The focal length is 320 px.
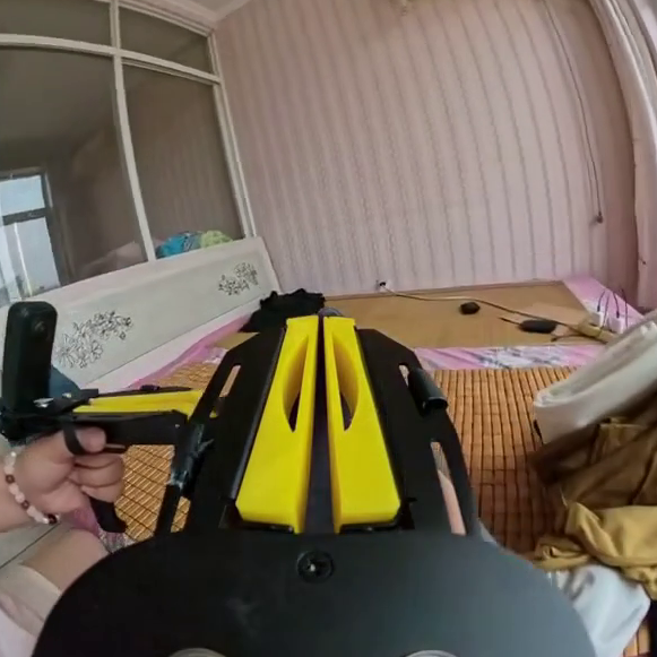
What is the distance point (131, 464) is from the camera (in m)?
0.862

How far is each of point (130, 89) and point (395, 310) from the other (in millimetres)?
2261

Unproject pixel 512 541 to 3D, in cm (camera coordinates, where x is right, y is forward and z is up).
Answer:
(35.2, 46.6, -40.1)

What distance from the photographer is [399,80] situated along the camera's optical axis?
169.6cm

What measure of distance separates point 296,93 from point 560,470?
8.389 feet

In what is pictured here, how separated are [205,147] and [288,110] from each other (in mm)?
756

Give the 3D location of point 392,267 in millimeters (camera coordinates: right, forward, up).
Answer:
(465, 2224, 435)

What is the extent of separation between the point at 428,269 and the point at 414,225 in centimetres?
31.9

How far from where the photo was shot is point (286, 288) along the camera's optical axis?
2582mm

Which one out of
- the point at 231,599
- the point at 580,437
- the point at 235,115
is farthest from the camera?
the point at 235,115

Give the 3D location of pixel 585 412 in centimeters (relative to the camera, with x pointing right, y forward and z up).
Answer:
(37.6, 36.9, -12.3)

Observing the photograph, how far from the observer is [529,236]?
180.1 cm

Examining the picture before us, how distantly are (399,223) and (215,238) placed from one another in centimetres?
135.1

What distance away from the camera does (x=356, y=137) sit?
1955mm

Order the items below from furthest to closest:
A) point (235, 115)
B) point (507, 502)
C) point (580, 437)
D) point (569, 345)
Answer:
point (235, 115), point (569, 345), point (507, 502), point (580, 437)

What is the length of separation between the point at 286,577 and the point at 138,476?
103.6cm

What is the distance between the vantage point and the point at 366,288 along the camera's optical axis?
2.350 meters

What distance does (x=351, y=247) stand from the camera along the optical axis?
2.283 meters

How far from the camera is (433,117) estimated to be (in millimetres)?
1733

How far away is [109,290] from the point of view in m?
1.404

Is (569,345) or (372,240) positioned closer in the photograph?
(569,345)

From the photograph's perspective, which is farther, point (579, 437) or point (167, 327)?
point (167, 327)

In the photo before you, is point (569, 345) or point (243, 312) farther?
point (243, 312)
